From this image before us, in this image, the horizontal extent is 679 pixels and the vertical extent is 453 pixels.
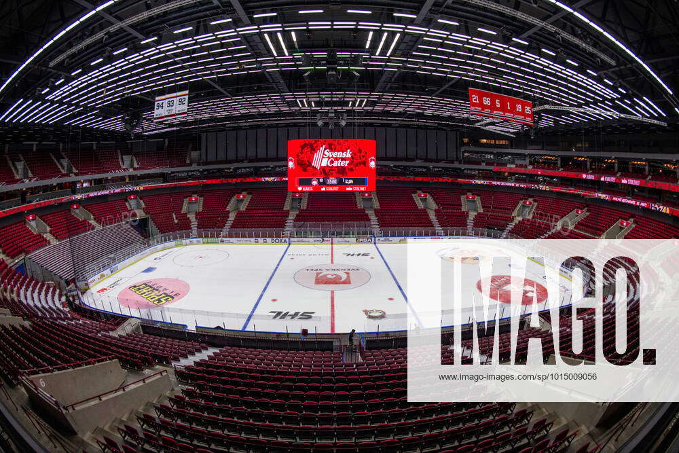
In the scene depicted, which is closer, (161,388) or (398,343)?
(161,388)

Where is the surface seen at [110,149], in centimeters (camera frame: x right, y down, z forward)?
(-2879, -964, 3841)

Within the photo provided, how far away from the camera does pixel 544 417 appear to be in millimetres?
6785

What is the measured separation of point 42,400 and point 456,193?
142 ft

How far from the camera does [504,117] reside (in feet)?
47.1

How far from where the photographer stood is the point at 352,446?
5.92 metres

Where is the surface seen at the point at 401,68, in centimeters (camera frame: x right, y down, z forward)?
(335, -854, 1650)

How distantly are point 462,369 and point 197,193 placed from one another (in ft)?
132

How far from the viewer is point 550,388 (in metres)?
7.17

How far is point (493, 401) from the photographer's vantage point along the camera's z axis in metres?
7.48

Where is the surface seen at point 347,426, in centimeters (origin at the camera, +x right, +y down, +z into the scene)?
(18, 451, 690)

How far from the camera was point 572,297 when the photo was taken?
17.6 m

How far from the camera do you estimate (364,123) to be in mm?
38688

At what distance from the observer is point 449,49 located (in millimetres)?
14625

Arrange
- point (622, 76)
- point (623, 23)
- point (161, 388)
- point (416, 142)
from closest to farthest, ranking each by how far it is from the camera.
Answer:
point (161, 388) → point (623, 23) → point (622, 76) → point (416, 142)

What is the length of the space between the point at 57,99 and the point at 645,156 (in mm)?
43201

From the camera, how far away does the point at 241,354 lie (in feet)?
38.4

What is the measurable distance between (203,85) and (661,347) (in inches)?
996

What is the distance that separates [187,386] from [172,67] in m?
15.8

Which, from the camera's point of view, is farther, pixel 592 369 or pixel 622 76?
pixel 622 76

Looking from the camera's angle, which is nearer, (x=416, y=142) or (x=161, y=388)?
(x=161, y=388)

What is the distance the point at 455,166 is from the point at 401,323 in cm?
3263

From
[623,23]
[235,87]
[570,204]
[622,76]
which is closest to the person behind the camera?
[623,23]
